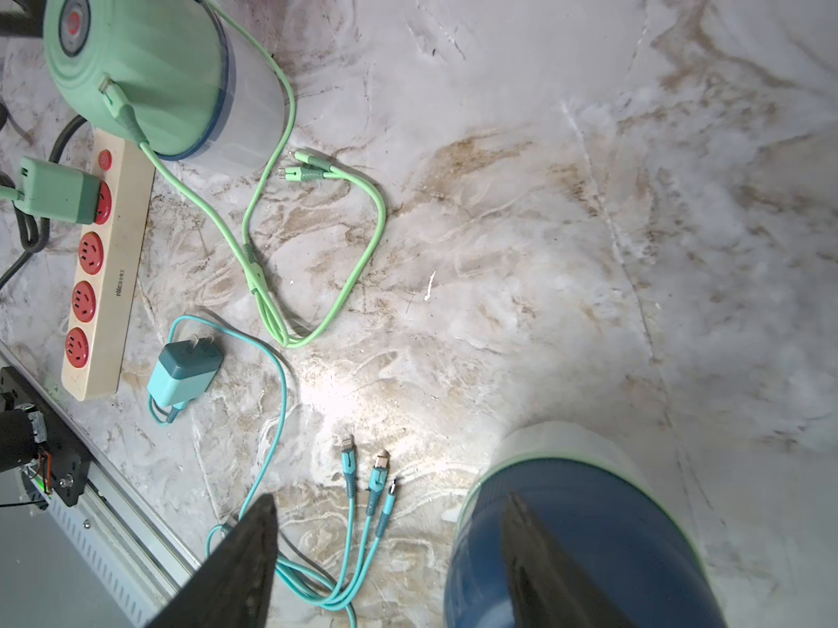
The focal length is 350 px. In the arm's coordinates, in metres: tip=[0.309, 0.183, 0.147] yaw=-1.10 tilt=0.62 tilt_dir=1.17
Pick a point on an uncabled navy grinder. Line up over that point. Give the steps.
Uncabled navy grinder: pixel (602, 532)
Spot straight below the gripper: (482, 401)
Error right in the image ≈ 0.053 m
Error up in the image ≈ -0.009 m
Image right, in the arm's axes = (cos(yaw), sin(yaw)) = (cos(-1.10), sin(-1.10)) = (0.454, -0.891)
Image up, in the arm's axes = (-sin(yaw), cos(yaw)) = (0.891, 0.454)
Move = error right × image right + error up × image up = 0.053 × (0.454, -0.891) + (-0.009) × (0.891, 0.454) = (0.016, -0.051) m
Target = tip + move = (0.309, 0.183) + (0.016, -0.051) = (0.325, 0.132) m
Distance to move = √(0.016² + (-0.051)²) = 0.053 m
Already lined up (within 0.02 m)? 0.053 ≥ 0.02, so no
